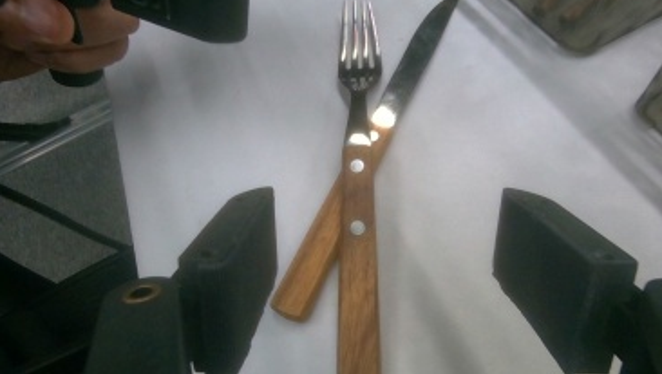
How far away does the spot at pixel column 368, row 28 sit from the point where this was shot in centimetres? approx. 23.0 cm
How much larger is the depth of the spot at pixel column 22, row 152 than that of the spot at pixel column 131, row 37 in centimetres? approx. 93.5 cm
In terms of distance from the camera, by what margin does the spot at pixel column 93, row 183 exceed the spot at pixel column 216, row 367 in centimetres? approx. 103.7 cm
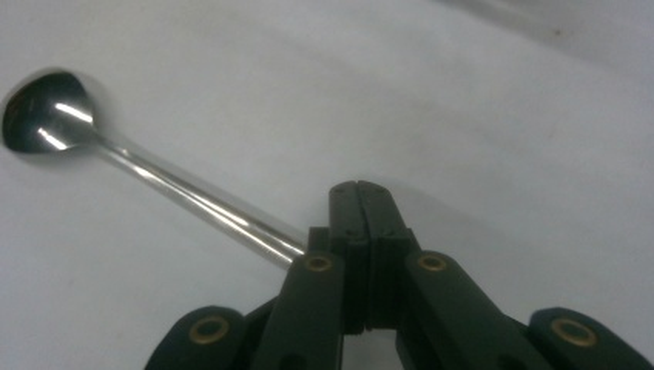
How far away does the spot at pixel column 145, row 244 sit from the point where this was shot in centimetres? approx. 11.9 cm
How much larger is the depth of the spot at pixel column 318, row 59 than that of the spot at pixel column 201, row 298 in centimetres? approx. 2.1 cm
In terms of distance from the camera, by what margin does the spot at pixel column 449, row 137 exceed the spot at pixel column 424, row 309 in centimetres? approx. 6.3 cm
